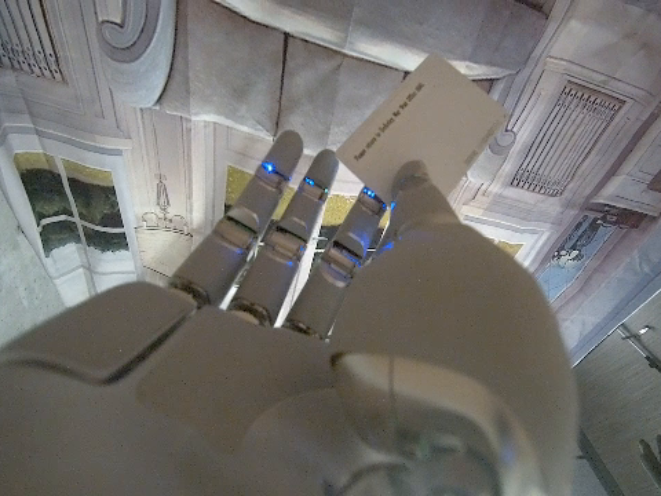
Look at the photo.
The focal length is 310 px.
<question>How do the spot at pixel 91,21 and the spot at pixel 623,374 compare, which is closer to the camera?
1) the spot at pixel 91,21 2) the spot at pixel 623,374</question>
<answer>1)</answer>
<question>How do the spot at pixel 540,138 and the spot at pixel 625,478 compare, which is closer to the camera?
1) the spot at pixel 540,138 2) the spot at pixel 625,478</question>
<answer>1)</answer>
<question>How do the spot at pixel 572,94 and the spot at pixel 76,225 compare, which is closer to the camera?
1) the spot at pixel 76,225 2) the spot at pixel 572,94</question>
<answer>2)</answer>
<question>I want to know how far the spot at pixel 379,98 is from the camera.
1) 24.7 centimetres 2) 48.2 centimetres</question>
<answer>2)</answer>
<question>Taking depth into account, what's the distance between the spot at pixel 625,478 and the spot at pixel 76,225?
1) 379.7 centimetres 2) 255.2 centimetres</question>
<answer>2)</answer>
